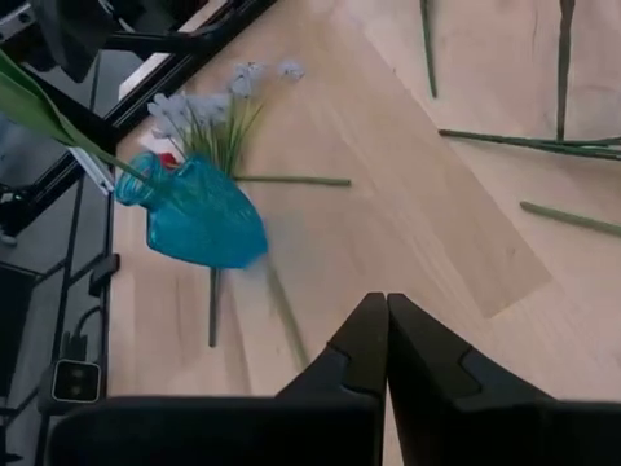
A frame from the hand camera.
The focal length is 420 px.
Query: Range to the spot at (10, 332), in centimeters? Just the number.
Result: 238.7
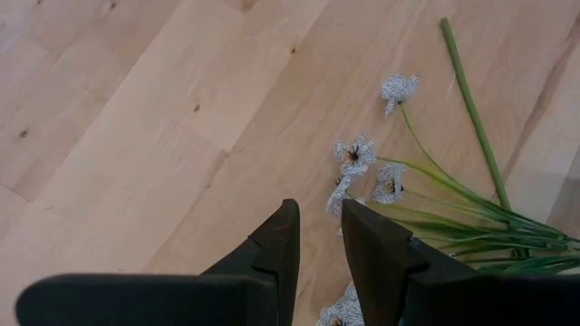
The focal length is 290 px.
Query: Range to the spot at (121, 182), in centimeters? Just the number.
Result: 20.5
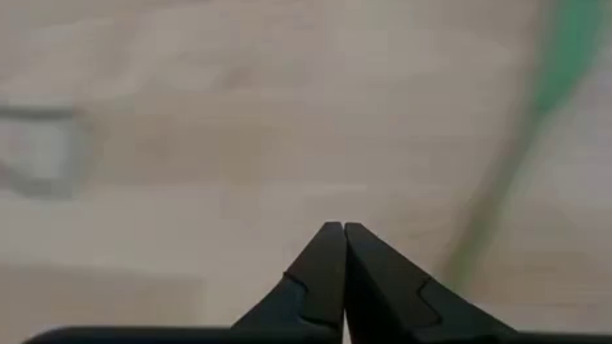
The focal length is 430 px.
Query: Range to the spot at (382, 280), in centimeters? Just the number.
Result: 7.4
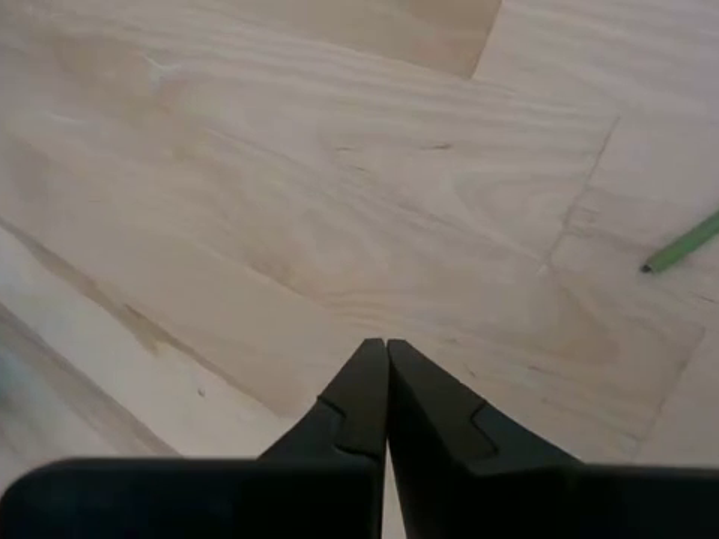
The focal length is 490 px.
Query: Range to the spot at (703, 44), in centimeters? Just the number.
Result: 13.4
